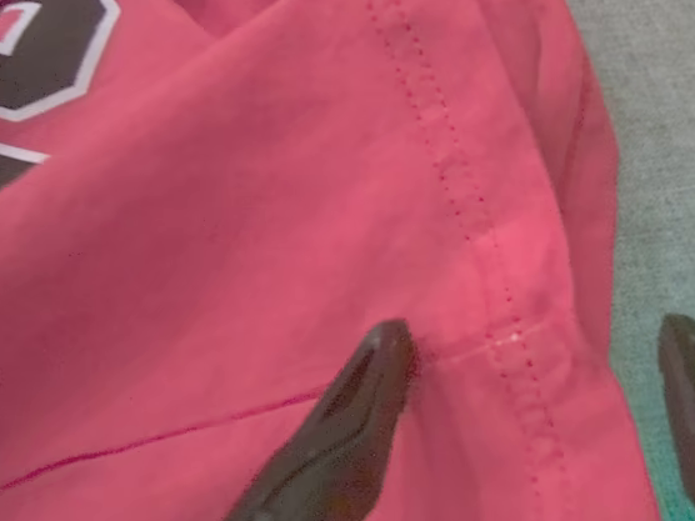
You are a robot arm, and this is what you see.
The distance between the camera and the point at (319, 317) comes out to 11.6 cm.
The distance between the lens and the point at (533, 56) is 12.2 cm.
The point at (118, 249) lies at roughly 12.2 cm from the camera.
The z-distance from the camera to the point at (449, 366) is 10.4 cm.
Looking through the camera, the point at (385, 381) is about 9.6 cm away.
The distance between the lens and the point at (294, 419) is 11.4 cm.
